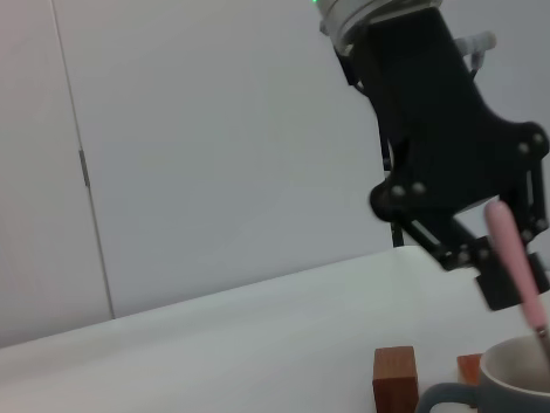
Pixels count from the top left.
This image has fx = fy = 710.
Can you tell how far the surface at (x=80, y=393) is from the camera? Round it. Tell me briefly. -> About 0.63 m from the camera.
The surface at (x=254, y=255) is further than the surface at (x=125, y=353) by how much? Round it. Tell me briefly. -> By about 0.21 m.
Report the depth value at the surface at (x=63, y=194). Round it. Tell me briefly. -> Around 0.85 m.
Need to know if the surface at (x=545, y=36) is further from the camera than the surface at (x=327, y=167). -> No.
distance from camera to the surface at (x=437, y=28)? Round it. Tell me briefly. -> Roughly 0.34 m.
